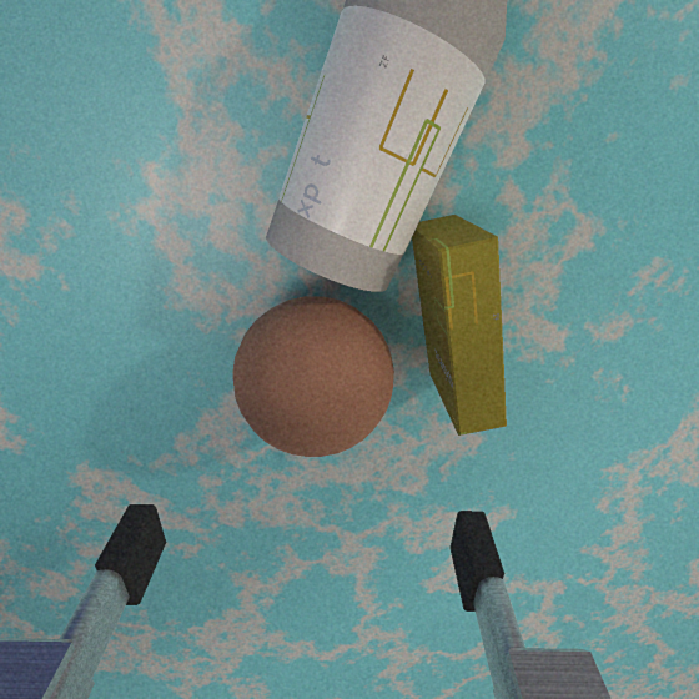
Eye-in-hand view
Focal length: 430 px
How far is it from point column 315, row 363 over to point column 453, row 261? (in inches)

2.3

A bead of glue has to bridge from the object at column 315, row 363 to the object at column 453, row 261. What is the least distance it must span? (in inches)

0.8

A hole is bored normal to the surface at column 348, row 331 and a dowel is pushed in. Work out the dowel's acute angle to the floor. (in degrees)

26

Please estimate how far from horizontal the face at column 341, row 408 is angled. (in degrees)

21

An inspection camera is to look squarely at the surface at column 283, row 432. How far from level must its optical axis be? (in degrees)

67

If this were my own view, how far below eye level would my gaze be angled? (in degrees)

64

